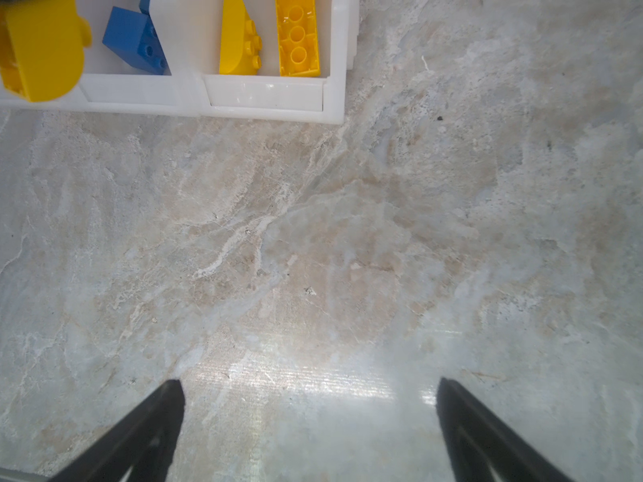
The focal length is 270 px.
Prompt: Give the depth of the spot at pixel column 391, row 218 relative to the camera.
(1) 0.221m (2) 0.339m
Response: 1

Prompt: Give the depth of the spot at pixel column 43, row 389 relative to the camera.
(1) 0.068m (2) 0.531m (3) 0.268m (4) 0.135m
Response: 3

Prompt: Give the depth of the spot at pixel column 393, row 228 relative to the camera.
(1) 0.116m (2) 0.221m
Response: 2

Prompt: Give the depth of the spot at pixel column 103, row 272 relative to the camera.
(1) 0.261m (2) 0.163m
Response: 1

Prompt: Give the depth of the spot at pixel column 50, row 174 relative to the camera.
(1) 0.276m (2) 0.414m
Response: 1

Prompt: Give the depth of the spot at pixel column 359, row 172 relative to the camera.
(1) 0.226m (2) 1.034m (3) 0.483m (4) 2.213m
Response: 1

